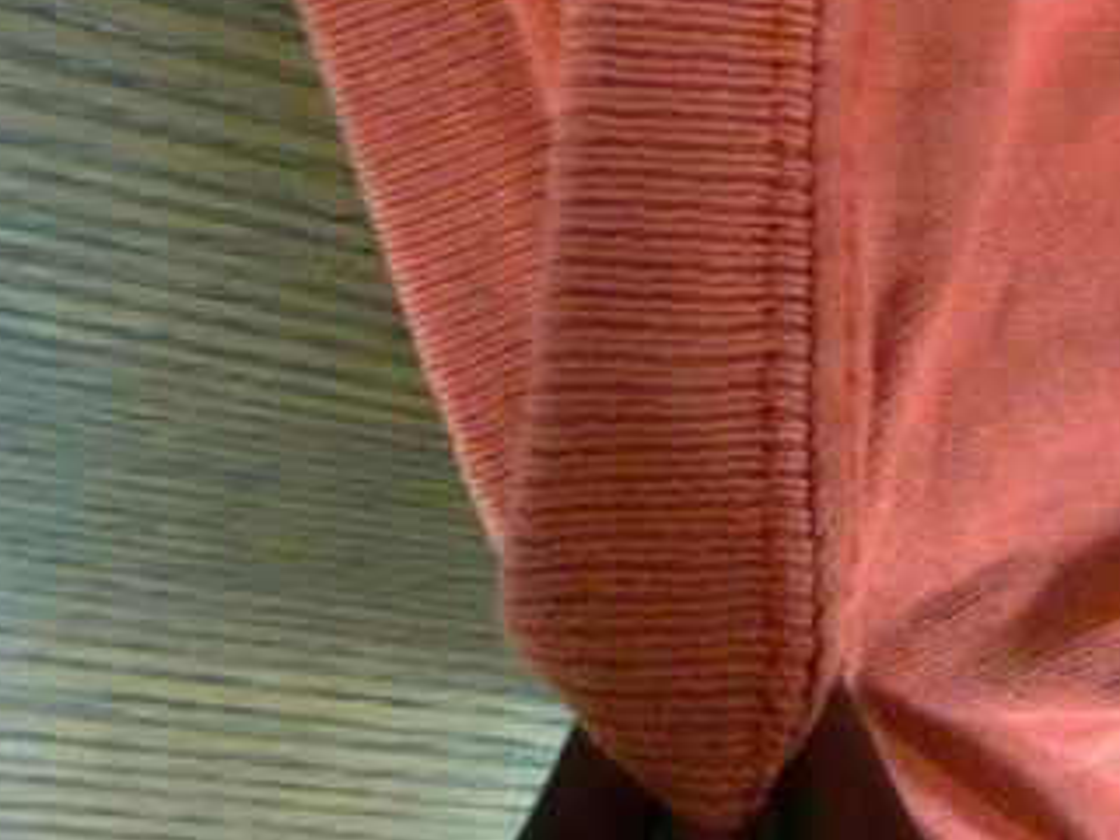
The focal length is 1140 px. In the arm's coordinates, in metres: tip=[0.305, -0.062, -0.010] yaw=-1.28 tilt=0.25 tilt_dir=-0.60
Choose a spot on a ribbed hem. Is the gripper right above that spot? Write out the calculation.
Ribbed hem: at (677, 411)
Going straight down, the gripper lands at: (713, 650)
Error right in the picture ≈ -0.005 m
Error up in the picture ≈ 0.028 m
Picture right, in the arm's axes = (cos(yaw), sin(yaw)) = (cos(-1.28), sin(-1.28)) = (0.287, -0.958)
Picture up, in the arm's axes = (-sin(yaw), cos(yaw)) = (0.958, 0.287)
Move = error right × picture right + error up × picture up = -0.005 × (0.287, -0.958) + 0.028 × (0.958, 0.287) = (0.025, 0.013) m
Goal = tip + move = (0.305, -0.062) + (0.025, 0.013) = (0.330, -0.049) m
Length of the move = √(0.025² + 0.013²) = 0.028 m
Lined up (within 0.02 m)? 0.028 ≥ 0.02, so no
